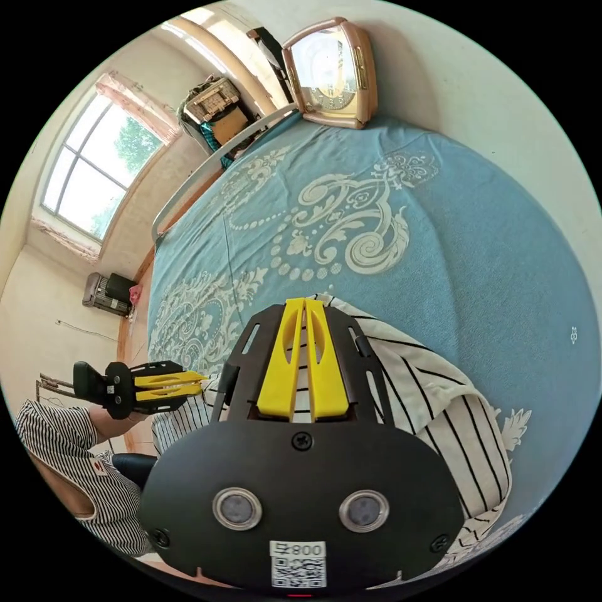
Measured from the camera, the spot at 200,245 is 48.3 cm away.
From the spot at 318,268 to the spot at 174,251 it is 65.3 cm.
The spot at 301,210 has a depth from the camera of 32.8 cm.
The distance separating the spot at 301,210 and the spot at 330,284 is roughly 18.5 cm.
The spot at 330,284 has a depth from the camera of 25.2 cm.
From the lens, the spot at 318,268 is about 27.0 cm away.
